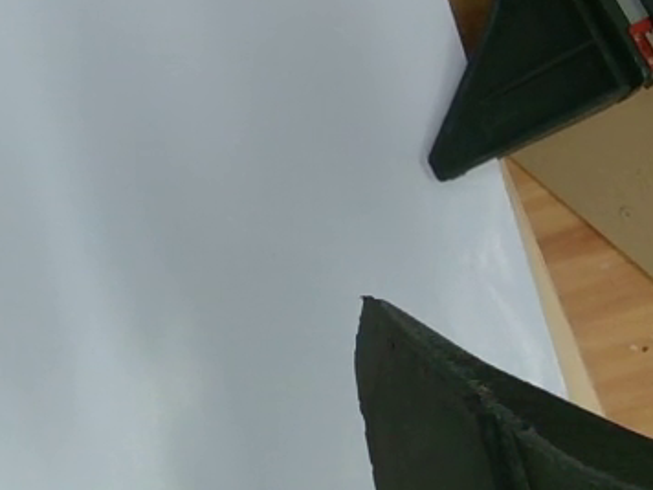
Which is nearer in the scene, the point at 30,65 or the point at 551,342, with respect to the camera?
the point at 30,65

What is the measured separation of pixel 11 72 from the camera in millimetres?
369

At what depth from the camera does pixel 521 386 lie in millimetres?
110

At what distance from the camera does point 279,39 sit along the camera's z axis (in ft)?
1.287

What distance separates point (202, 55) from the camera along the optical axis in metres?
0.386

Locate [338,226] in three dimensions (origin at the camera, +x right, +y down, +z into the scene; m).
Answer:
(0.004, -0.009, 0.393)

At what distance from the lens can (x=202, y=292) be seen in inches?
14.96

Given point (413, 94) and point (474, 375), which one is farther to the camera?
point (413, 94)

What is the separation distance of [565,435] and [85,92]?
331mm

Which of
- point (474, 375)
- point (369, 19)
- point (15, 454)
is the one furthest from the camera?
point (369, 19)

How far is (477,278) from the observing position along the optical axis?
0.402m

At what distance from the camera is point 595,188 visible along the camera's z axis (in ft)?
1.354

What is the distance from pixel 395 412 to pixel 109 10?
31.1cm

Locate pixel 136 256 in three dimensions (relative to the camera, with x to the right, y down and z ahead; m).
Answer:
(-0.092, 0.005, 0.375)

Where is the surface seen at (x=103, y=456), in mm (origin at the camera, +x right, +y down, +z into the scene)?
(-106, 101, 367)

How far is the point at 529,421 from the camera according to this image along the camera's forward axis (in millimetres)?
96

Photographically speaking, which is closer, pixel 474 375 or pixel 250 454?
pixel 474 375

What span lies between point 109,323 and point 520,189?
0.210m

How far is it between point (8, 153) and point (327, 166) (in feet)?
0.514

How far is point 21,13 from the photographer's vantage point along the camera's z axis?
14.62 inches

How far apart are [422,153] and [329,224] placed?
57 mm

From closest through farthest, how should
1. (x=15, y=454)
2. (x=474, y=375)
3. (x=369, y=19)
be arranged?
(x=474, y=375) < (x=15, y=454) < (x=369, y=19)

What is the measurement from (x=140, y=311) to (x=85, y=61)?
126mm
